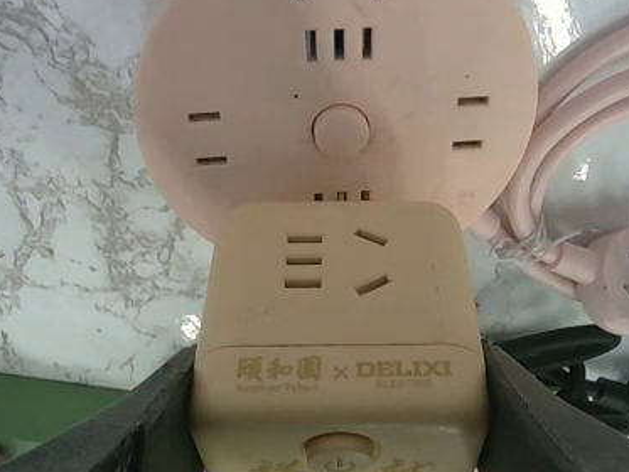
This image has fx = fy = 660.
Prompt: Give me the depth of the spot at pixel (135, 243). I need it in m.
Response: 0.224

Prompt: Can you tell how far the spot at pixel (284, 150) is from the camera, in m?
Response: 0.170

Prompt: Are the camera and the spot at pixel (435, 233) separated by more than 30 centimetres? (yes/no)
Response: no

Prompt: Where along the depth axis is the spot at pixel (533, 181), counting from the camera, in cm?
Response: 20.7

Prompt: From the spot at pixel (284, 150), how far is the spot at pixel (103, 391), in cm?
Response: 15.3

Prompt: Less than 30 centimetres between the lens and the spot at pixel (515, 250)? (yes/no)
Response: yes

